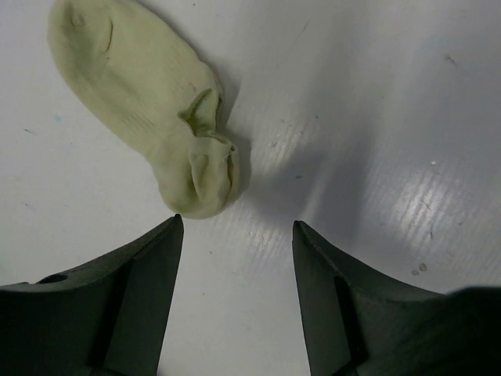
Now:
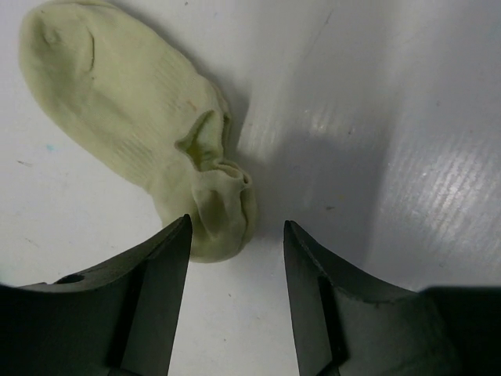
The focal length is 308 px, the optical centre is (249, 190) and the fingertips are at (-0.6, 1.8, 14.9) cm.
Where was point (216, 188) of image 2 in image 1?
[208, 153]
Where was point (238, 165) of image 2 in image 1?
[227, 137]
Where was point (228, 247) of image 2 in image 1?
[214, 205]
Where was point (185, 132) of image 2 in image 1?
[186, 106]
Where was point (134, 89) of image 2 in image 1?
[143, 70]
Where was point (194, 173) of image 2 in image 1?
[191, 139]
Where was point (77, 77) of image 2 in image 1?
[94, 56]
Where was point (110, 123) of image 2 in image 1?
[120, 97]
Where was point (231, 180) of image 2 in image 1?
[221, 146]
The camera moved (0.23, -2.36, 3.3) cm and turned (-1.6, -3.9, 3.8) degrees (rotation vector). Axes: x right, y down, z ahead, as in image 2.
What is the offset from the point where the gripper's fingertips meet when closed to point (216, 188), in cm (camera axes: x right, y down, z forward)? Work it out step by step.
Match in image 1: (208, 153)
Lens distortion: small
Corrected for the turn = (208, 153) rotated by (1.6, 3.9, -3.8) degrees = (226, 147)
Parallax in y = 147 - 188 = -41 px
Pixels from centre = 147 - 190 = -43 px
Depth = (focal length * move down - pixels from centre * move ahead) / parallax = (308 * (-2.36) - (-43) * 3.3) / (-41) = (-726.88 - (-141.9)) / (-41) = -584.98 / (-41) = 14.3 cm
Right of the camera = (x - centre x) * depth / focal length = (216 - 249) * 14.3 / 308 = -1.5 cm
Down from the camera = (y - centre y) * depth / focal length = (188 - 190) * 14.3 / 308 = -0.1 cm
Offset = (right, down, depth) - fingertips = (-1.5, -0.1, 14.3) - (-0.6, 1.8, 14.9) = (-0.9, -1.9, -0.6) cm
If I closed now, would that point be between the fingertips? maybe
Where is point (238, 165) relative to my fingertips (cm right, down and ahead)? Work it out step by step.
Match in image 1: (227, 137)
Lens distortion: small
Corrected for the turn = (227, 137) rotated by (1.6, 3.9, -3.8) degrees = (244, 129)
Parallax in y = 129 - 165 = -36 px
Pixels from centre = 129 - 190 = -61 px
Depth = (focal length * move down - pixels from centre * move ahead) / parallax = (308 * (-2.36) - (-61) * 3.3) / (-36) = (-726.88 - (-201.3)) / (-36) = -525.58 / (-36) = 14.6 cm
Right of the camera = (x - centre x) * depth / focal length = (238 - 249) * 14.6 / 308 = -0.5 cm
Down from the camera = (y - centre y) * depth / focal length = (165 - 190) * 14.6 / 308 = -1.2 cm
Offset = (right, down, depth) - fingertips = (-0.5, -1.2, 14.6) - (-0.6, 1.8, 14.9) = (0.1, -3.0, -0.3) cm
If I closed now, would that point be between the fingertips? no
